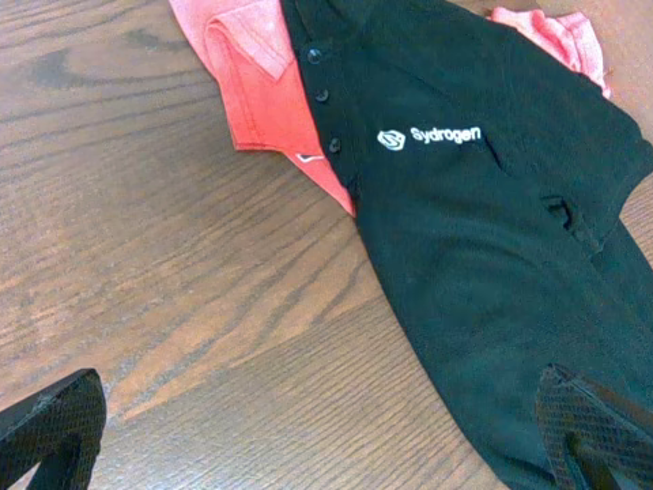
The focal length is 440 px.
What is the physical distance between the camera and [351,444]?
0.300 meters

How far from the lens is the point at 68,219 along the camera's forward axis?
31.0cm

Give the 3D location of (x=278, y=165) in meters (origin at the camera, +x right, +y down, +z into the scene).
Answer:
(-0.039, -0.063, 0.351)

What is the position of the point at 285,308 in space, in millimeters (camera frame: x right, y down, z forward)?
(-30, 46, 318)

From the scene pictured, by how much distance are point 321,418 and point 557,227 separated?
23.3 cm

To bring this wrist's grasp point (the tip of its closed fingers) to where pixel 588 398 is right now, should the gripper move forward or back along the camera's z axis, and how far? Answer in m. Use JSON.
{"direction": "back", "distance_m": 0.018}

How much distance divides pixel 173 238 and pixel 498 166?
26.1 centimetres

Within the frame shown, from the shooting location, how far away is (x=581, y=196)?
36.8 centimetres

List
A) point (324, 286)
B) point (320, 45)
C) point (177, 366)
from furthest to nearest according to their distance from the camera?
1. point (320, 45)
2. point (324, 286)
3. point (177, 366)

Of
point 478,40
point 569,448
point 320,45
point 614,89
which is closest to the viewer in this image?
point 569,448

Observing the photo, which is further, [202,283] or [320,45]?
[320,45]

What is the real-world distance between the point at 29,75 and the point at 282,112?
0.199m

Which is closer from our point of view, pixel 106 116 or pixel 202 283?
pixel 202 283

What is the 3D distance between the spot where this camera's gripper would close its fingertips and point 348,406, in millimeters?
226

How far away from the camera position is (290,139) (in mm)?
352

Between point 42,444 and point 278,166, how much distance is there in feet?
0.959

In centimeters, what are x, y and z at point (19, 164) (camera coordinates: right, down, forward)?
(-22.5, -5.9, 31.5)

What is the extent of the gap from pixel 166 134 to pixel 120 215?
74mm

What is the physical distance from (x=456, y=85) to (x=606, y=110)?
0.143 meters

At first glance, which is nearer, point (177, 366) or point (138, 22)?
point (177, 366)

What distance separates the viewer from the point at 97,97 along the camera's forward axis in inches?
13.41

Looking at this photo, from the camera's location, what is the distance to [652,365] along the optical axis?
13.38 inches

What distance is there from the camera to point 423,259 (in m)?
0.331

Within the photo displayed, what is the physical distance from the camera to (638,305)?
359 millimetres

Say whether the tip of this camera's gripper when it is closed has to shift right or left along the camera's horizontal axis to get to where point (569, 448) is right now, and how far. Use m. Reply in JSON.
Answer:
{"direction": "right", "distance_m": 0.047}

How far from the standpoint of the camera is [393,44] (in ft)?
1.234

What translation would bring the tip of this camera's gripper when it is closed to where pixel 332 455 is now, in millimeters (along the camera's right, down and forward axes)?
(7, 107, 201)
